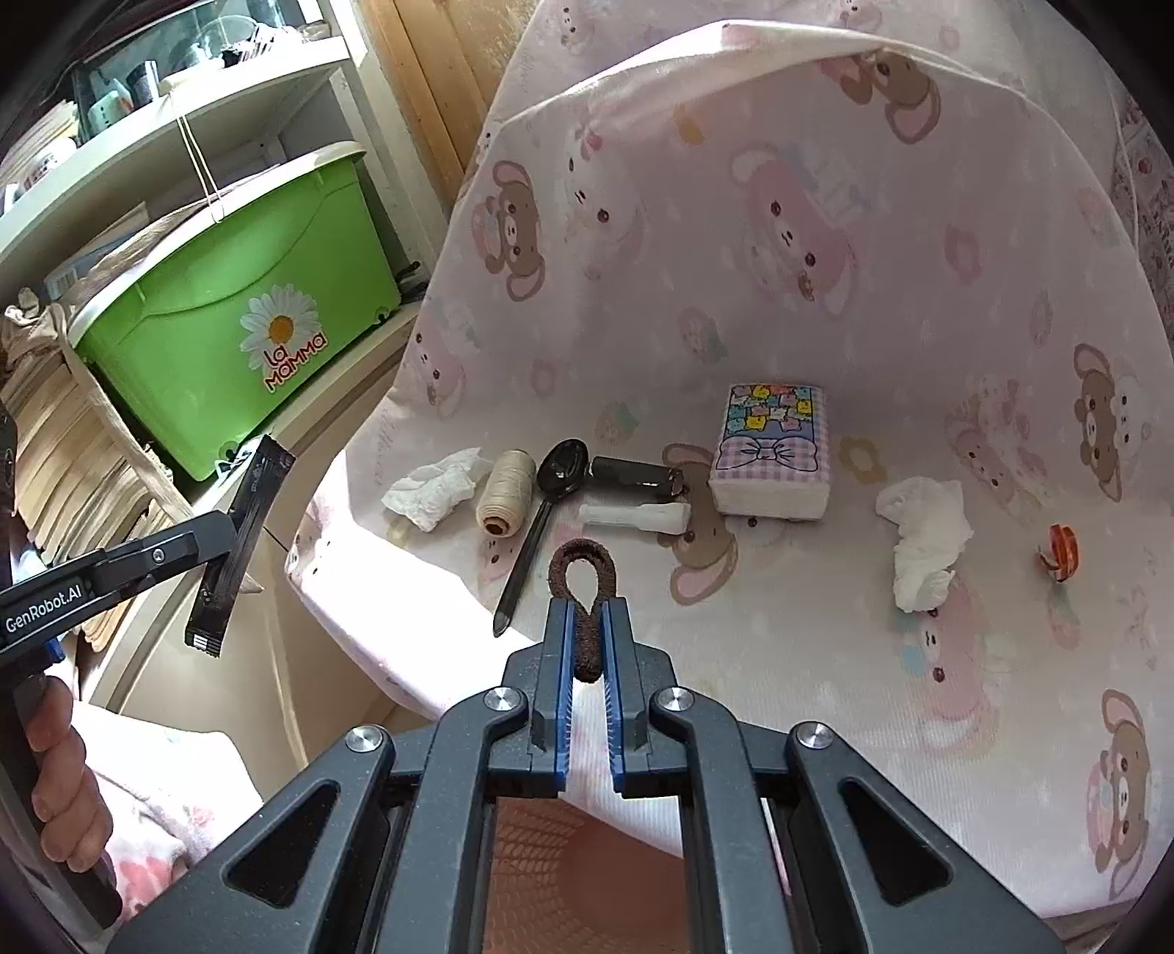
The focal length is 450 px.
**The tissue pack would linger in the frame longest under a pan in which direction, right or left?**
Right

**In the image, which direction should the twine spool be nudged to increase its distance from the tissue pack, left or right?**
Left

